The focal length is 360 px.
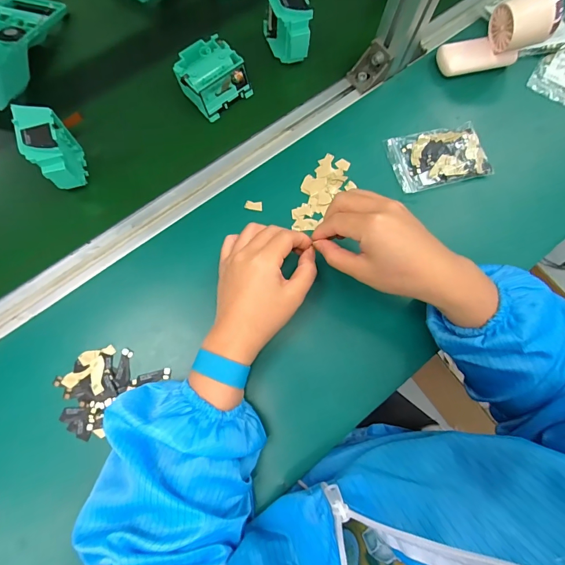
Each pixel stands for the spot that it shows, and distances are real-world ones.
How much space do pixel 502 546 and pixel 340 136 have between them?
0.421 m

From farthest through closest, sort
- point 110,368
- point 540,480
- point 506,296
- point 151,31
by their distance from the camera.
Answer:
point 151,31, point 110,368, point 506,296, point 540,480

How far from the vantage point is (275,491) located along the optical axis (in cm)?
36.0

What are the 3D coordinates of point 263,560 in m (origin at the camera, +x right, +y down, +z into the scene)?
(-0.014, 0.208, 0.274)

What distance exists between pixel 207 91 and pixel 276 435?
1.343 feet

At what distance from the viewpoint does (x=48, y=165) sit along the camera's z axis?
364 millimetres

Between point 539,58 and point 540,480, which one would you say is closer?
point 540,480

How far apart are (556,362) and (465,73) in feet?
1.208

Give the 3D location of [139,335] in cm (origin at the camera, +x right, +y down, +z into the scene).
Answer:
(-15.5, 5.7, 38.4)

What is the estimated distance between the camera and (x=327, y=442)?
38.3cm

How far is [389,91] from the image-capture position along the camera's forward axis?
47.7cm

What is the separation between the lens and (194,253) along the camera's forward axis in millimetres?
404

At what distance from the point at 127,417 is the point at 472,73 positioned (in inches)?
22.17

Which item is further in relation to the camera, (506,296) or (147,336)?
(147,336)

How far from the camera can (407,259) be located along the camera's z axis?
0.298 m

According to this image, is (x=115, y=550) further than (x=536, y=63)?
No

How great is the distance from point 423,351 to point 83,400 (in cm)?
35.8

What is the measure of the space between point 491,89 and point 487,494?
48.5 centimetres

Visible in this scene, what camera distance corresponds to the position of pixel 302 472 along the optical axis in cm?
37.1

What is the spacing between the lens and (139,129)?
1.447 ft

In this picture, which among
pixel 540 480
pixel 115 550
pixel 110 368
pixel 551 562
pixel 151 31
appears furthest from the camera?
pixel 151 31

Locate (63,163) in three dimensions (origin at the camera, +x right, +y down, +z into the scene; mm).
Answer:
(-230, -125, 367)

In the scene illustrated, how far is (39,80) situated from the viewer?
45.5cm
